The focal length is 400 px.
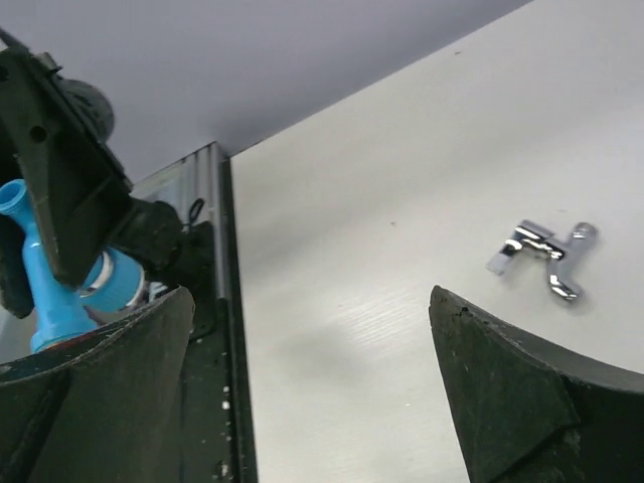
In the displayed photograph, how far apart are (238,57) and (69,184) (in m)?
0.525

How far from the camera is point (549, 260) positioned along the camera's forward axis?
36.8cm

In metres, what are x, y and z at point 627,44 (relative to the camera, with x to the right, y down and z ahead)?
(0.376, -0.246, 0.480)

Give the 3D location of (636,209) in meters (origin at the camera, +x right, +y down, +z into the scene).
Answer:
(0.302, -0.033, 0.373)

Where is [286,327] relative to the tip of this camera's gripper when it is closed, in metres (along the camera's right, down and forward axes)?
(-0.039, 0.078, 0.320)

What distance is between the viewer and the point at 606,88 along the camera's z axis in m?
0.460

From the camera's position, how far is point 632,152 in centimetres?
40.5

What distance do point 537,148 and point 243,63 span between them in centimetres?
48.0

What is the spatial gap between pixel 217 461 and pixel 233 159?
485 mm

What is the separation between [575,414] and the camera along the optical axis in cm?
6.6

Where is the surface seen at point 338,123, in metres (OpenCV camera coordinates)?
(0.027, -0.196, 0.636)

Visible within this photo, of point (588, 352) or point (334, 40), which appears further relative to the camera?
point (334, 40)

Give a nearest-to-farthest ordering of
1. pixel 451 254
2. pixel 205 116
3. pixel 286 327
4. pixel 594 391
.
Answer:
pixel 594 391 < pixel 451 254 < pixel 286 327 < pixel 205 116

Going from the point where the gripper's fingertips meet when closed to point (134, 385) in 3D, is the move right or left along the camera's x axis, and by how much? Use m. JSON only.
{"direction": "left", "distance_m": 0.045}

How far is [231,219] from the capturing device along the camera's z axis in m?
0.622

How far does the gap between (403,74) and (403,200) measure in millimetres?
259

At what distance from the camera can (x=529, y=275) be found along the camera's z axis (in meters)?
0.383

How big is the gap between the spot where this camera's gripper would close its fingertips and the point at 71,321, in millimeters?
122

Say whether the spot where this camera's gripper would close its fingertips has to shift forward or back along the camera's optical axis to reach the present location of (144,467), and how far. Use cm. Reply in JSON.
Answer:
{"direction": "back", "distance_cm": 4.1}

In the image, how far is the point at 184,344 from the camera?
0.141 metres

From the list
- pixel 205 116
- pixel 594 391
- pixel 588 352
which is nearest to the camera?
pixel 594 391

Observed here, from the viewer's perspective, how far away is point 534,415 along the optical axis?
0.078m

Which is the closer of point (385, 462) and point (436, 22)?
point (385, 462)

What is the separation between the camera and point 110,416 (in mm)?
90

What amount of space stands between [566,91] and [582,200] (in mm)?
170

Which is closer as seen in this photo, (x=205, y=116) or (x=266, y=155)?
(x=266, y=155)

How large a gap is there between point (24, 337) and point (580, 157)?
873mm
